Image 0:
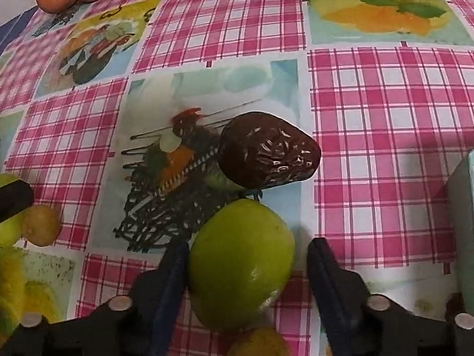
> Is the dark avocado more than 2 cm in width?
Yes
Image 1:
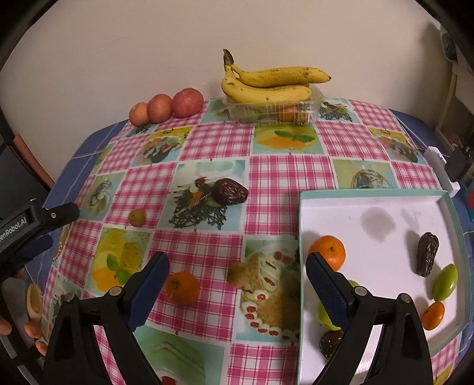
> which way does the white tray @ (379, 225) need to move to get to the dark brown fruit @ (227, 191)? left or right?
left
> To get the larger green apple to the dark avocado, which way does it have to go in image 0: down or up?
up
